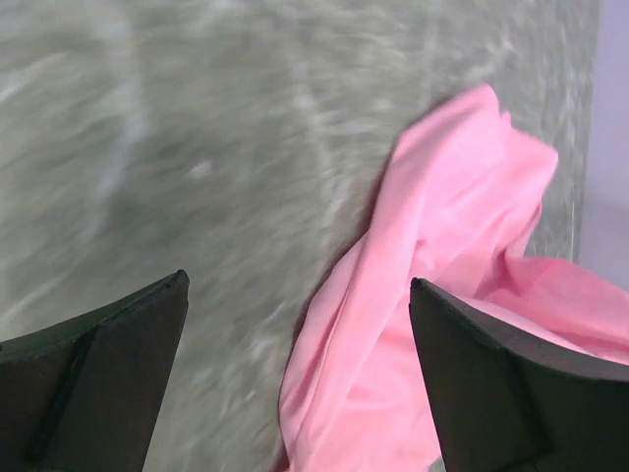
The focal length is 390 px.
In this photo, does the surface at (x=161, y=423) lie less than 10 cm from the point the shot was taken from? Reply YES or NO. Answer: NO
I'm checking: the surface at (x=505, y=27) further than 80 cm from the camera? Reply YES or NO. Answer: NO
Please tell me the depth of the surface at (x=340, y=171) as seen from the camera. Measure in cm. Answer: approx. 29.1 cm
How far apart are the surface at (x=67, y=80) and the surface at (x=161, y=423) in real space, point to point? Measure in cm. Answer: approx. 19.8 cm
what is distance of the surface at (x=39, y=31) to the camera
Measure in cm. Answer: approx. 17.3 cm
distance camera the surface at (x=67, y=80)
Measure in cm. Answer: approx. 18.2 cm
